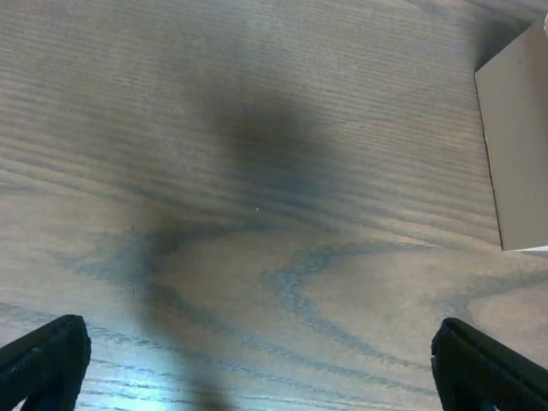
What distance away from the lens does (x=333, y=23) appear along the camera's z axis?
0.273 m

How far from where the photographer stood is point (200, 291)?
8.43 inches

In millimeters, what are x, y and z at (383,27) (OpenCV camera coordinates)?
(81, -132, 279)

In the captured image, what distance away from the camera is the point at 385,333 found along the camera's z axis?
225mm

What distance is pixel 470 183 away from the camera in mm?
258

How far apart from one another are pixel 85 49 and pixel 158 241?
0.454 feet

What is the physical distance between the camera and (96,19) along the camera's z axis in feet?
0.804

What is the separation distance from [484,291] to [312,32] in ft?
0.693

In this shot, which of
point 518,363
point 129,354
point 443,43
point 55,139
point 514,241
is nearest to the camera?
point 518,363

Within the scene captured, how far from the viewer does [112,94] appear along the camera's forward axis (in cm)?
23.4

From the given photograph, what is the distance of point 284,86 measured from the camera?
254mm

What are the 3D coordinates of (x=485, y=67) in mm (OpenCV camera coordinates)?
(151, -99, 271)

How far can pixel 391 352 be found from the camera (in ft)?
0.732

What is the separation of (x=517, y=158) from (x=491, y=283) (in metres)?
0.082

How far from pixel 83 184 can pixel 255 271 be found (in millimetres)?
116

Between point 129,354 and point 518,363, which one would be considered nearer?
point 518,363

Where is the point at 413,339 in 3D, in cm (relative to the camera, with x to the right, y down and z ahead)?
(8.4, 8.1, 22.7)

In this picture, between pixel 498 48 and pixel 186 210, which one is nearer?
pixel 186 210

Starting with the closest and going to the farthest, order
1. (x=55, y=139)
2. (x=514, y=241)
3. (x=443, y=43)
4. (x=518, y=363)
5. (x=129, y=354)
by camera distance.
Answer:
(x=518, y=363) → (x=129, y=354) → (x=55, y=139) → (x=514, y=241) → (x=443, y=43)

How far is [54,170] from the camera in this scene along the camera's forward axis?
0.217 metres

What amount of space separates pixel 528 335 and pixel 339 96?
196 millimetres

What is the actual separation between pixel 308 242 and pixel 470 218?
0.113 meters
